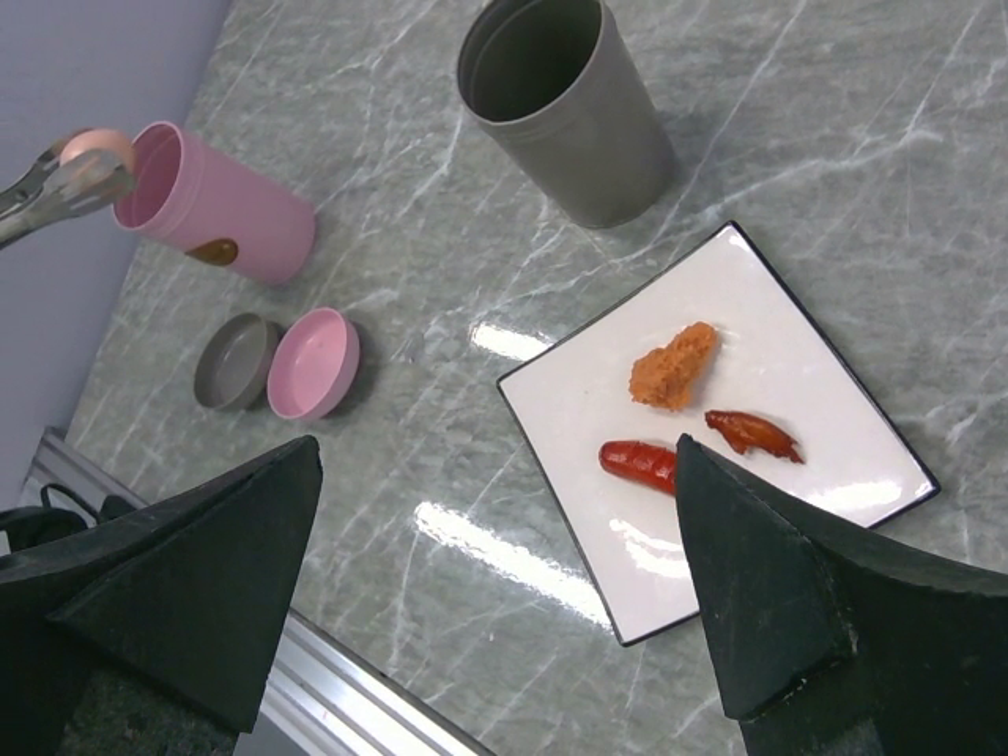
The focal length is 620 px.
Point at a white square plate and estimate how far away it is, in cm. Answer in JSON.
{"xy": [778, 370], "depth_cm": 40.6}
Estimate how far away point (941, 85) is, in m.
0.409
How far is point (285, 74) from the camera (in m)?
0.751
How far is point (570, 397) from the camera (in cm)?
47.0
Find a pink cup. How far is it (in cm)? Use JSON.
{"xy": [194, 197], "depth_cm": 54.7}
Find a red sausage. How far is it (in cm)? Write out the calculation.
Location: (635, 460)
Endpoints: (634, 480), (646, 444)
Apparent size = √((646 − 634)² + (480 − 444)²) = 38 px
Actual size ≈ 2.6 cm
Depth = focal length × actual size / apparent size = 620 × 2.6 / 38 = 42.4 cm
